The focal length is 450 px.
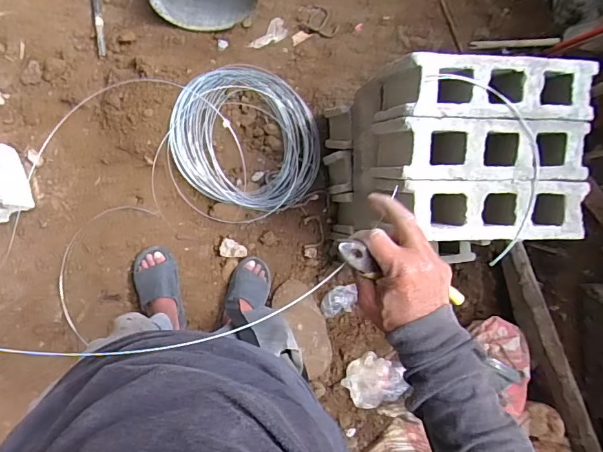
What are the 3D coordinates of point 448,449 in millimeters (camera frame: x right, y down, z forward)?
(130, 198, 408)

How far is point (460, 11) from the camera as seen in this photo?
1.698 meters

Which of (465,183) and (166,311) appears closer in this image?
(465,183)

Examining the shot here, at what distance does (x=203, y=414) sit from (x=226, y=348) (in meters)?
0.166

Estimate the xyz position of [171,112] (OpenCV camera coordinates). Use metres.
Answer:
(-0.354, -0.308, 1.201)

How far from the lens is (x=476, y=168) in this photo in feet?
3.058

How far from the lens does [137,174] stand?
4.111ft

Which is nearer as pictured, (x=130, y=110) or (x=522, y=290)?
(x=130, y=110)

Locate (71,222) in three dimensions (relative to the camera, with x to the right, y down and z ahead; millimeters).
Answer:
(-681, -10, 1284)

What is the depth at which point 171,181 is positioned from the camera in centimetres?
123.4

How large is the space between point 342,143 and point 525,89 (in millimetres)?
541

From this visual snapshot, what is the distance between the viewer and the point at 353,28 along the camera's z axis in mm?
1521

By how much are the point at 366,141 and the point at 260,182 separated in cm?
37.7

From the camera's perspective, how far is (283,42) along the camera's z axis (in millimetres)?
1469

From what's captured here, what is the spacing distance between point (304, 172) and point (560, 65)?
730 millimetres

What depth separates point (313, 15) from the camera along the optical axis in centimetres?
149.9

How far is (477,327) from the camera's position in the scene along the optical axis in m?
1.498

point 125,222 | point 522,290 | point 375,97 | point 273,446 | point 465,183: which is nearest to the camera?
point 273,446

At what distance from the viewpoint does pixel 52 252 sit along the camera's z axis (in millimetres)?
1282

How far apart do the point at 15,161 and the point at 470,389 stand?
1346mm

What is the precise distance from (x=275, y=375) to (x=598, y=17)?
1.854 metres

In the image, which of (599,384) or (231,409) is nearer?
(231,409)

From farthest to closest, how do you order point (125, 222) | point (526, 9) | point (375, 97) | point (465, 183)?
1. point (526, 9)
2. point (125, 222)
3. point (375, 97)
4. point (465, 183)
